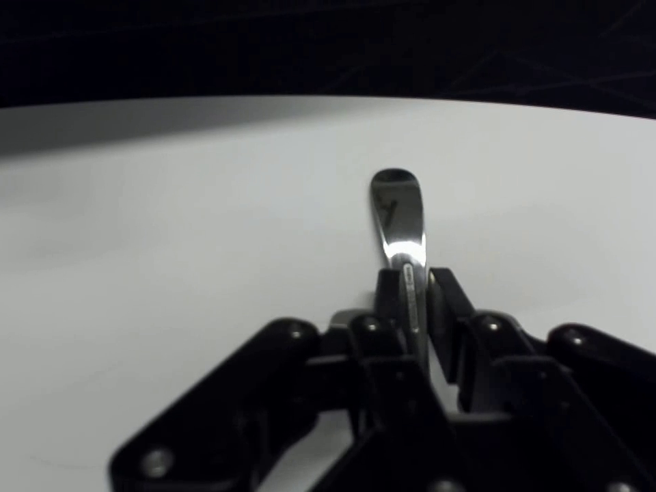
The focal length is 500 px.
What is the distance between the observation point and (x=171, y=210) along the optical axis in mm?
182

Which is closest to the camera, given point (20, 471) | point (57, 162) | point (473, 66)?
point (20, 471)

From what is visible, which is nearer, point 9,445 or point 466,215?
point 9,445

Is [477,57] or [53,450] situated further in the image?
[477,57]

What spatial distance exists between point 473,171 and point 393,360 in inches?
4.52

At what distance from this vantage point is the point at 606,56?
1172mm

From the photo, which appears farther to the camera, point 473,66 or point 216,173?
point 473,66

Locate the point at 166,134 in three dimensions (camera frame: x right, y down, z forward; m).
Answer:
(-0.062, -0.043, 0.190)

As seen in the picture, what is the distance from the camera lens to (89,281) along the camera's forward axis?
6.77 inches

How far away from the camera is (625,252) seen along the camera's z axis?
0.19 metres

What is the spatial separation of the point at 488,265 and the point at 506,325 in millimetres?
61

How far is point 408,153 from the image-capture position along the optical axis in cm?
19.7

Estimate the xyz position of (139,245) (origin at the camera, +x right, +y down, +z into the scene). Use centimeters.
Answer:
(-6.7, 0.0, 17.7)

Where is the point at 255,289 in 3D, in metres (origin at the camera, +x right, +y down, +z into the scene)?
(-0.026, 0.015, 0.177)

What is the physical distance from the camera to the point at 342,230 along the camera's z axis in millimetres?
186

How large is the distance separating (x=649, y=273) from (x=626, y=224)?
2.0 cm

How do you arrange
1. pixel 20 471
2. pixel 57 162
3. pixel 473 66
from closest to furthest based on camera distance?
1. pixel 20 471
2. pixel 57 162
3. pixel 473 66

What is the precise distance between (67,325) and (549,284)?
0.561 ft

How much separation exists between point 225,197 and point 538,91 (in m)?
1.11

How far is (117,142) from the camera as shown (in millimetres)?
188

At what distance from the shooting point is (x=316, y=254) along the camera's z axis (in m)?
0.18

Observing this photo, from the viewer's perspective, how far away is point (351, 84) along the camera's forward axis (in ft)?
3.57

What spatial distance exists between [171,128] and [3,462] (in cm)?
12.5
